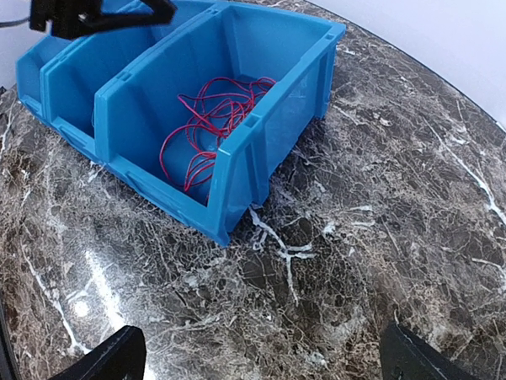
**Project the fingertip-to-blue plastic three-compartment bin at x=109, y=89 vector onto the approach axis: how long is it, in centimeters?**
18.5 cm

**How far is the smooth-walled blue plastic bin at x=73, y=76 from where the fingertips are, in centimeters?**
38.9 cm

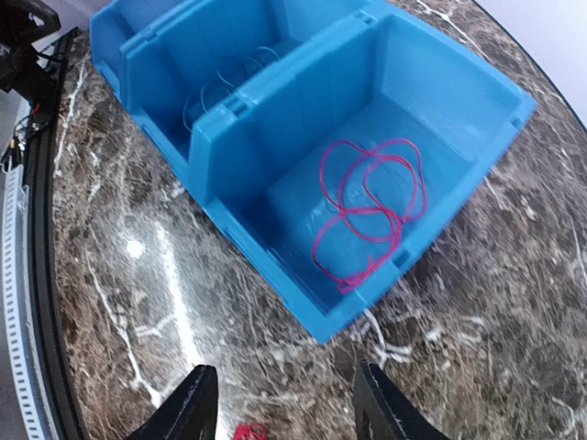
**Project the fingertip-to-blue plastic three-compartment bin at x=361, y=73 vector onto the approach axis: how long is it, in centimeters?**
23.3 cm

